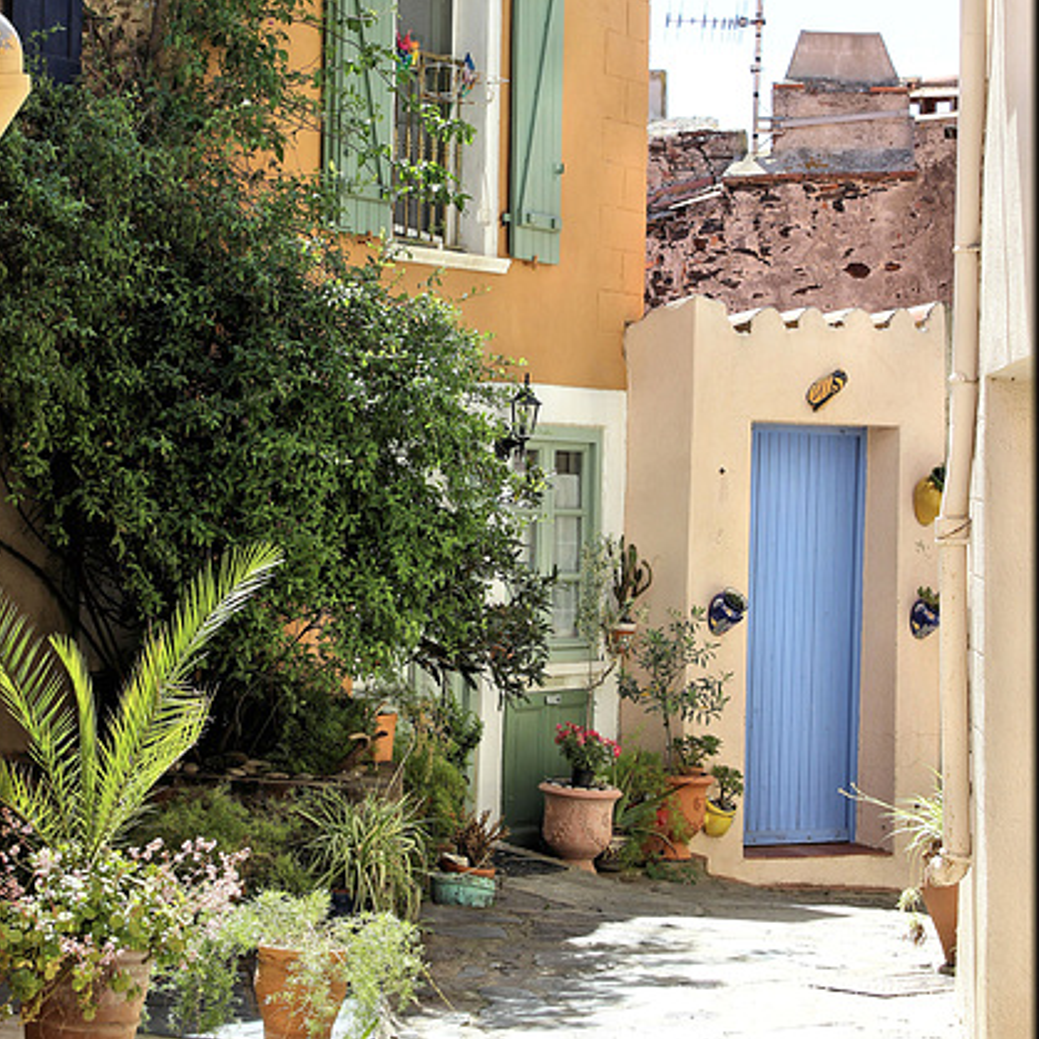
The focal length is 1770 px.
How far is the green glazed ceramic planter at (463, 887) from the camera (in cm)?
816.4
